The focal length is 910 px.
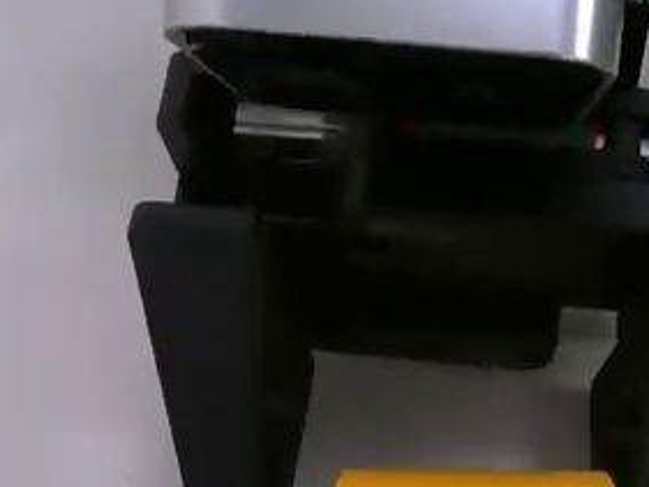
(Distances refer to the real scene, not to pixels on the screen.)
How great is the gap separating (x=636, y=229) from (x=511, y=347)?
0.06 m

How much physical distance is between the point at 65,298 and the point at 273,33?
15.2cm

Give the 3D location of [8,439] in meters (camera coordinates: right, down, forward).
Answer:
(-0.066, 0.042, 0.200)

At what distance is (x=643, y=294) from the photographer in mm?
140

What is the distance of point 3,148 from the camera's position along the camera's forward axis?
0.27 meters

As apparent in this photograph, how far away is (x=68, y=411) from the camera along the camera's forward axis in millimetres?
203

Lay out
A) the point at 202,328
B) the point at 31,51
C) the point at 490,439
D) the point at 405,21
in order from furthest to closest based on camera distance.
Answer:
the point at 31,51, the point at 490,439, the point at 202,328, the point at 405,21

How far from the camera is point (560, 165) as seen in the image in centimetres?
13.7

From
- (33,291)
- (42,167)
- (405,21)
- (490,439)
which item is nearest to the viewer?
(405,21)

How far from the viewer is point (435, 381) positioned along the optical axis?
198mm

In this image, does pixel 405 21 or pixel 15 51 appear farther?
pixel 15 51

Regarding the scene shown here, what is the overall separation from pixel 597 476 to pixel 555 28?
0.05m

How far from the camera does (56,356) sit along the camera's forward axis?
214 mm

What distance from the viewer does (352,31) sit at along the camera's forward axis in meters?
0.09

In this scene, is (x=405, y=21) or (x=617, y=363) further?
(x=617, y=363)

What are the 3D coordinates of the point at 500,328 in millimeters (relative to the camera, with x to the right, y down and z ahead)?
(35, 17, 178)

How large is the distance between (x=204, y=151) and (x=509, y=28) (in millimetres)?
78

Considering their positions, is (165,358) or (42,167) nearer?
(165,358)

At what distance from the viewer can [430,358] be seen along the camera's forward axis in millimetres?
188

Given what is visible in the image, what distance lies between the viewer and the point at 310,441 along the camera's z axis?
0.19 metres

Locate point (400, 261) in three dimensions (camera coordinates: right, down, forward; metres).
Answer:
(0.013, 0.003, 0.148)

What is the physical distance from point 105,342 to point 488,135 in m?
0.12

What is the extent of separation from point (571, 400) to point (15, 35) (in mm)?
212
